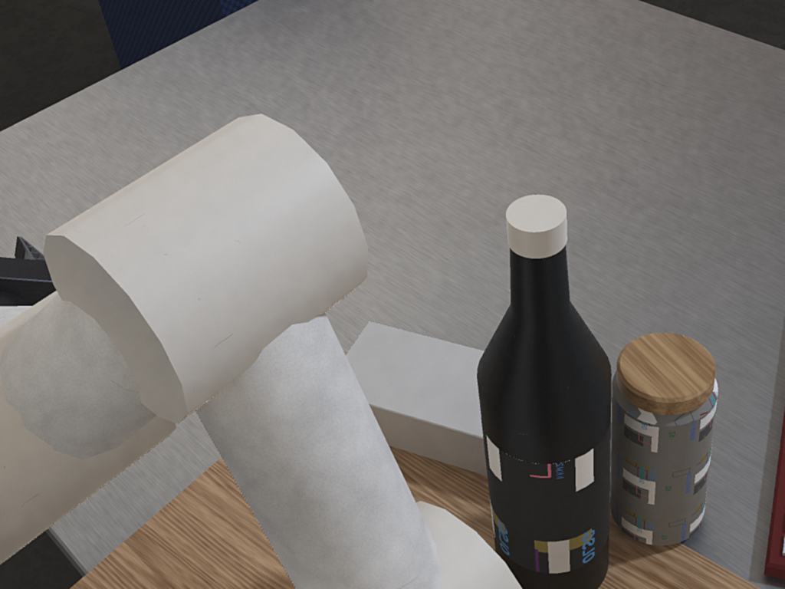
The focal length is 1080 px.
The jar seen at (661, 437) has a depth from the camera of 65.5 centimetres.
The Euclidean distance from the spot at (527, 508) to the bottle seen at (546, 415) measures 8.6 centimetres.
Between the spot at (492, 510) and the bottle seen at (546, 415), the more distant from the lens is the spot at (492, 510).
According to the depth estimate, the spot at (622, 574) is 72.4 centimetres from the camera.
